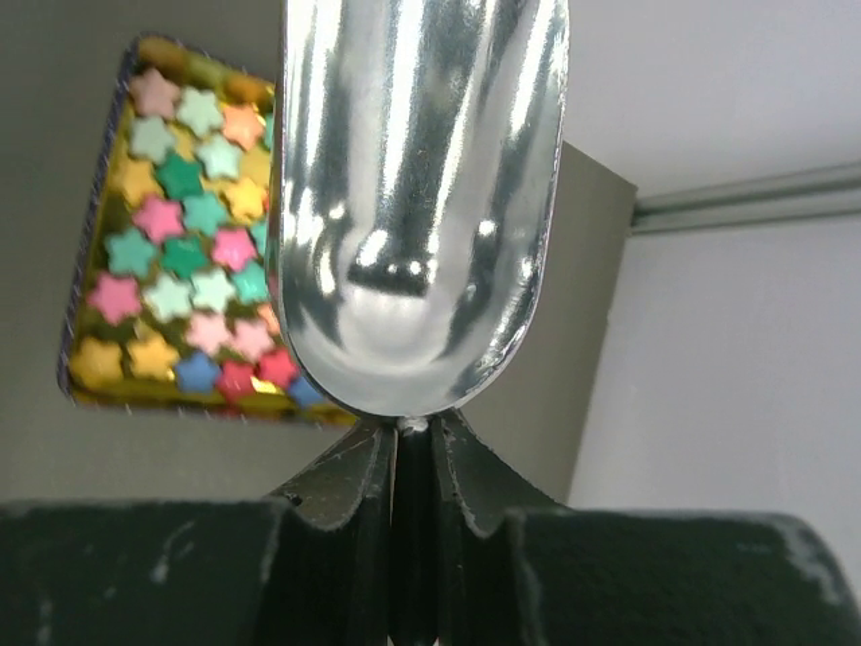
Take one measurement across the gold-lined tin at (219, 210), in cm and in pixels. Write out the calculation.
True size ≈ 17.8 cm
Edges: (204, 411), (230, 67)
Apparent size = √((230 − 204)² + (411 − 67)²) = 345 px
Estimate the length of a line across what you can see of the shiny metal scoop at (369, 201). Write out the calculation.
True size ≈ 5.7 cm
Edges: (272, 196), (550, 212)
Apparent size = √((550 − 272)² + (212 − 196)²) = 278 px
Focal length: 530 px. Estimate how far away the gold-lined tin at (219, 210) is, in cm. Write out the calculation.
Distance = focal length × true size / apparent size = 530 × 17.8 / 345 = 27.3 cm
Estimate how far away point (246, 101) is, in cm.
28.7
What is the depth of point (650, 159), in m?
0.437
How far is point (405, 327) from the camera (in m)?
0.109
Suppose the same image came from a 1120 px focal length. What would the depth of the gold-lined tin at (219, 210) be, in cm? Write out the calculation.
Distance = focal length × true size / apparent size = 1120 × 17.8 / 345 = 57.8 cm
